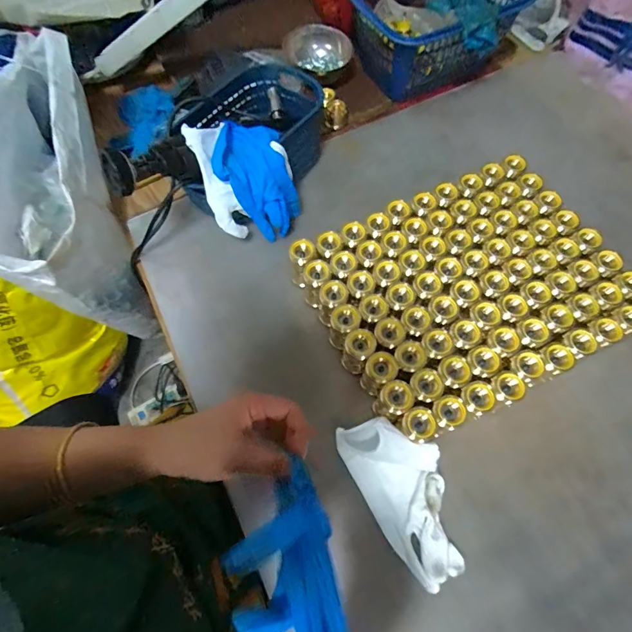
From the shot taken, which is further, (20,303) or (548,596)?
(20,303)

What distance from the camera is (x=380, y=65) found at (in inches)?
21.79

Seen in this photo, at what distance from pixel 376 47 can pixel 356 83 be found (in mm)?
58

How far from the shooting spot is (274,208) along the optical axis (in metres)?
0.467

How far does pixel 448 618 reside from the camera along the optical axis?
1.079ft

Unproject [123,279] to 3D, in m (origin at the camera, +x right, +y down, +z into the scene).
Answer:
(-0.286, -0.054, 0.554)

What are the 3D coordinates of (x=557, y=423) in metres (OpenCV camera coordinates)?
(0.257, 0.114, 0.398)

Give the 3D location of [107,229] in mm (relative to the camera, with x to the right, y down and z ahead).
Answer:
(-295, -123, 530)

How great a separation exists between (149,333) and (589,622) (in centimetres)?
84.0

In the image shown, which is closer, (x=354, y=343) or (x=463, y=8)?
(x=354, y=343)

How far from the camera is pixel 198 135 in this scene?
1.339ft

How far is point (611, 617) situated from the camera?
1.074 ft

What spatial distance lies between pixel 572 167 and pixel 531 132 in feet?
0.278

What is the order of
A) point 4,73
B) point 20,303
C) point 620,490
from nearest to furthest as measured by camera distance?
point 620,490 < point 4,73 < point 20,303

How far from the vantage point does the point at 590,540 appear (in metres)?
0.351

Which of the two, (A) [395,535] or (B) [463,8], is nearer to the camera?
(A) [395,535]

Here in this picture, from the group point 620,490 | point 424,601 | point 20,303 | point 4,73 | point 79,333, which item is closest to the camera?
point 424,601

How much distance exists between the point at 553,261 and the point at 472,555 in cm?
31.3

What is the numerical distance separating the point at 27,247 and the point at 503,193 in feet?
2.045

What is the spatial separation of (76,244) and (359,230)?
1.092 ft

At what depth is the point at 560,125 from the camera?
563 millimetres

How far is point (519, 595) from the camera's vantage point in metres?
0.337

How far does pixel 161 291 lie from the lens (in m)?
0.484
